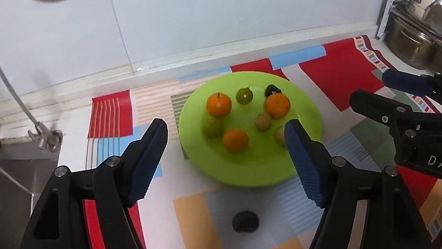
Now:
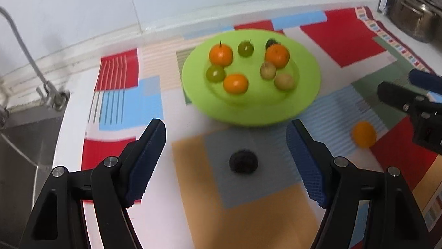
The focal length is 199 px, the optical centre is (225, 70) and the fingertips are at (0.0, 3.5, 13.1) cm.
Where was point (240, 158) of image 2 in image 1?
[243, 219]
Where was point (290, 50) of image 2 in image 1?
[290, 98]
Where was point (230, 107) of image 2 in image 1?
[230, 164]
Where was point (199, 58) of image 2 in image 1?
[196, 106]
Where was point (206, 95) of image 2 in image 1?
[205, 151]
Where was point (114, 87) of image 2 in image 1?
[108, 134]
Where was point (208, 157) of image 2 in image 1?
[210, 216]
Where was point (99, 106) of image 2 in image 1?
[95, 155]
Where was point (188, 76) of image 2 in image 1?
[185, 127]
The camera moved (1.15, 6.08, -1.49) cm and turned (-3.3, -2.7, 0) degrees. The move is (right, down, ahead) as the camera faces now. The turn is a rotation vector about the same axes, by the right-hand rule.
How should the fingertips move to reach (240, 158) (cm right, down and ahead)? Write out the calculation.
In image 1: (243, 219)
Lens distortion: too large to triangulate
Depth by eye ≈ 19.2 cm
Right of the camera ≈ 1.6 cm
Down from the camera ≈ 9.2 cm
From the fingertips = (right, down, depth) - fingertips = (1.6, 9.2, 19.2) - (0.0, 3.5, 13.1) = (1.6, 5.7, 6.1) cm
Between the fingers? no
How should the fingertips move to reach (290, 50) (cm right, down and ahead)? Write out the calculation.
In image 1: (290, 98)
Lens distortion: small
With the camera's turn undone = (290, 98) rotated by (3.3, 2.7, 0) degrees = (300, 87)
Shift in y = 87 - 50 = 37 px
Pixels from centre = 87 - 70 = 17 px
Depth = (focal length · move down - pixels from centre · move ahead) / shift = (199 · 6.08 - 17 · (-1.49)) / 37 = (1209.92 - (-25.33)) / 37 = 1235.25 / 37 = 33.4 cm
Right of the camera ≈ 11.4 cm
Down from the camera ≈ -3.4 cm
From the fingertips = (right, down, depth) - fingertips = (11.4, -3.4, 33.4) - (0.0, 3.5, 13.1) = (11.4, -6.9, 20.3) cm
Between the fingers? no
